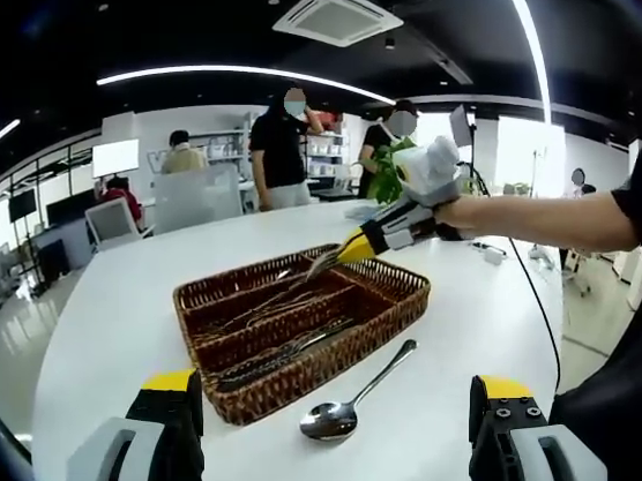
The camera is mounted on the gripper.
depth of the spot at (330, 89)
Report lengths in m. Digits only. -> 4.249
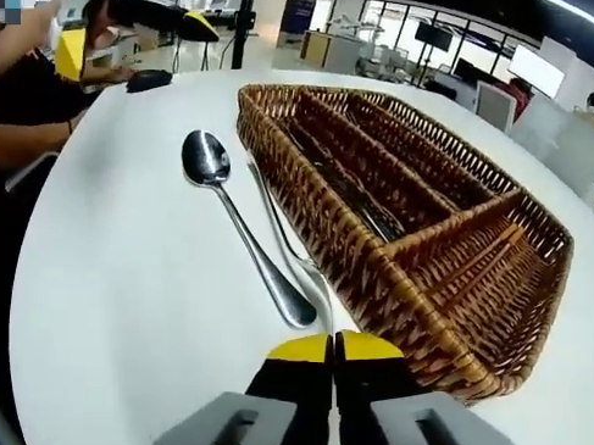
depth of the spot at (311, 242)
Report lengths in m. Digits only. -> 0.171
